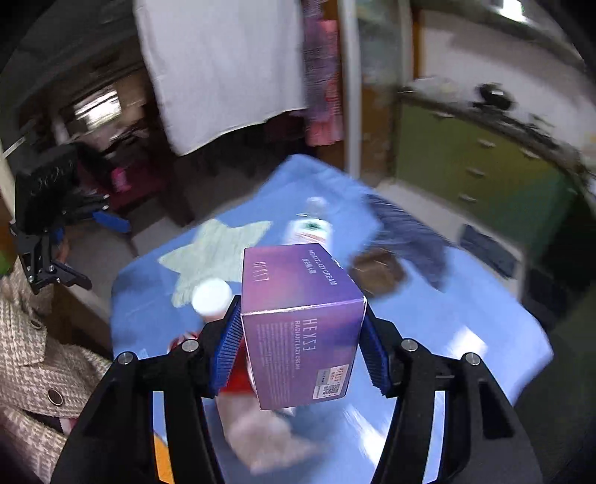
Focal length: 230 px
(1) What depth does the camera see the point at (184, 65) at (millimeters)? Answer in a sentence.
Solution: From the lens, the point at (184, 65) is about 636 millimeters away.
(2) Give a pixel on a purple cream box, and its distance along the optical axis in millimeters.
Solution: (298, 328), 95 millimeters
